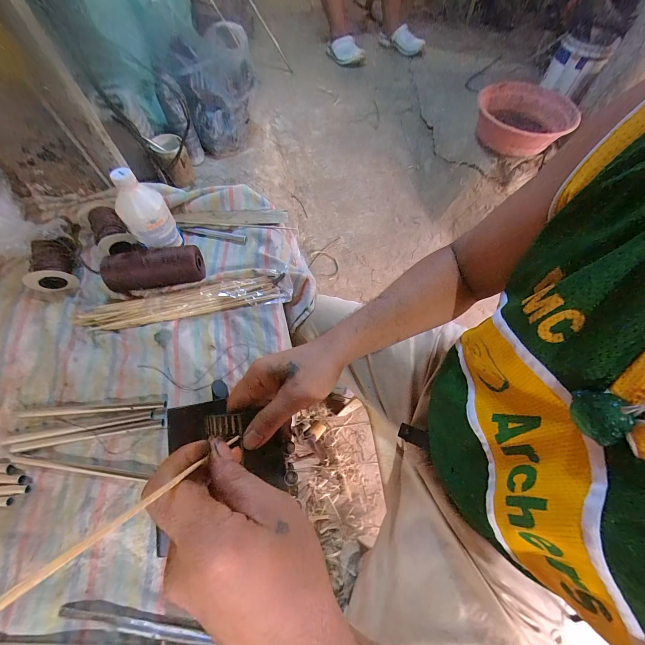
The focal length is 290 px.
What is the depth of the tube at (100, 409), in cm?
43.8
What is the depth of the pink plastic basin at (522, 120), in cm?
103.9
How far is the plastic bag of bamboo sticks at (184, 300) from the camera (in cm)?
51.7
